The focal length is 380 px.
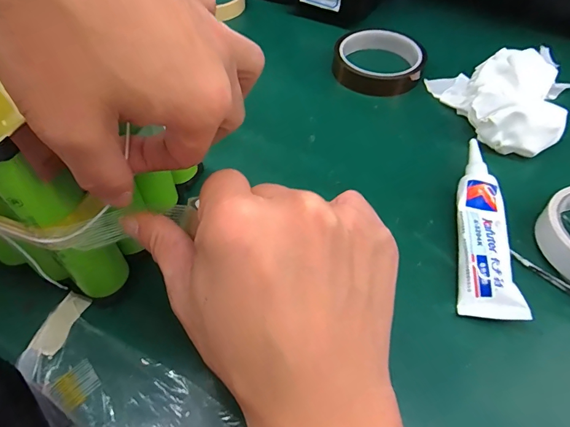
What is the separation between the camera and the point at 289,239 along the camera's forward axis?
0.426 ft

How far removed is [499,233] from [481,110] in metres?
0.116

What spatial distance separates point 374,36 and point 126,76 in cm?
35.9

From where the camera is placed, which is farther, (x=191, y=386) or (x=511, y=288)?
(x=511, y=288)

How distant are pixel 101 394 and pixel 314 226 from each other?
171 mm

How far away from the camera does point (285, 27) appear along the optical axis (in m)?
0.488

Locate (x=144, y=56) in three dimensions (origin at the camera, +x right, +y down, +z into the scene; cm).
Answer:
(-4.4, -4.9, 11.7)

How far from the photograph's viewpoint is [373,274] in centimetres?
15.0

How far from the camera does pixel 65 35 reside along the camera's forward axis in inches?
4.10

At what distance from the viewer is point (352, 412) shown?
13.4cm

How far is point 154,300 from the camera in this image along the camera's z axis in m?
0.250

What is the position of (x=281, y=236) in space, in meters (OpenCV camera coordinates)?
(-0.001, 0.008, 0.130)

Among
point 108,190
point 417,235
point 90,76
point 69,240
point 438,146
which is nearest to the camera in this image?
point 90,76

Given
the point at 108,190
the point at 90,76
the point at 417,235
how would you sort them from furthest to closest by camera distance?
the point at 417,235 → the point at 108,190 → the point at 90,76

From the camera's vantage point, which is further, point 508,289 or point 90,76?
point 508,289

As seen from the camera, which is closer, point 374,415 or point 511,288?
point 374,415

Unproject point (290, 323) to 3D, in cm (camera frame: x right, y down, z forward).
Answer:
(0.2, 3.7, 12.9)

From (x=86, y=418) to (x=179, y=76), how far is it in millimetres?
194

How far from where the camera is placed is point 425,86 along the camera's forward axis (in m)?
0.393

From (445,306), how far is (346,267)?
0.476 ft

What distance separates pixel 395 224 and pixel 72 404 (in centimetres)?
24.2

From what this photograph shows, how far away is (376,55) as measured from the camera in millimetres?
423

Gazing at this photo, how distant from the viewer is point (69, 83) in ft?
0.368
